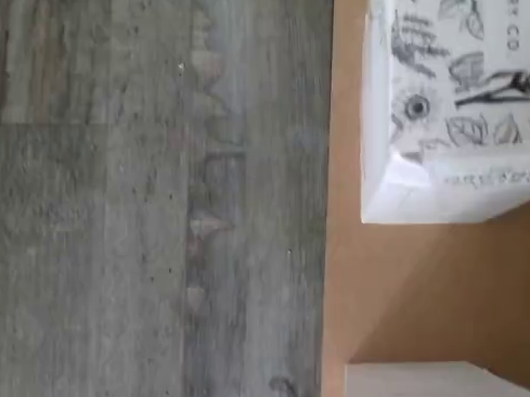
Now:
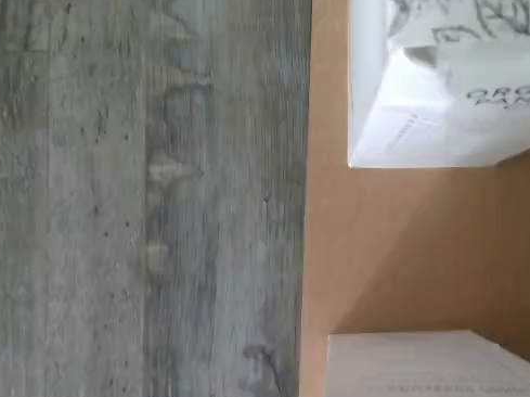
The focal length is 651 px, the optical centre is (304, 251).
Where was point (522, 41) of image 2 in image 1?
[479, 149]
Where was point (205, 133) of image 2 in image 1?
[238, 193]
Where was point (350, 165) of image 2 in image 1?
[363, 221]
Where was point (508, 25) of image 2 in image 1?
[469, 139]
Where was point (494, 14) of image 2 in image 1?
[459, 131]
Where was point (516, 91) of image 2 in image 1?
[480, 178]
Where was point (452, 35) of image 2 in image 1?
[431, 145]
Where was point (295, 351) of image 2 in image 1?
[314, 382]
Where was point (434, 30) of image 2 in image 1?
[419, 142]
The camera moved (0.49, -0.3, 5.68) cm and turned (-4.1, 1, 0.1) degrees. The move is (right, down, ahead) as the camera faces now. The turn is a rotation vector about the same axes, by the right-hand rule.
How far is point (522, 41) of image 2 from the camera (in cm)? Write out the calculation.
Same point in image 1: (479, 149)
Lens distortion: small
Corrected for the turn = (479, 149) rotated by (4.1, -1, -0.1) degrees = (469, 101)
Shift in y = 101 − 41 = 60 px
Pixels from centre = 101 − 251 = -150 px
Depth = (focal length × move down − pixels from centre × move ahead) / shift = (651 × (-0.3) − (-150) × 5.68) / 60 = (-195.3 − (-852)) / 60 = 656.7 / 60 = 10.9 cm
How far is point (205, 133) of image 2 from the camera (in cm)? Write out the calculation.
Same point in image 1: (238, 193)
Lens distortion: small
Corrected for the turn = (238, 193) rotated by (4.1, -1, -0.1) degrees = (226, 146)
Shift in x = 226 − 205 = 21 px
Pixels from centre = 226 − 304 = -78 px
Depth = (focal length × move right − pixels from centre × move ahead) / shift = (651 × 0.49 − (-78) × 5.68) / 21 = (318.99 − (-443.04)) / 21 = 762.03 / 21 = 36.3 cm
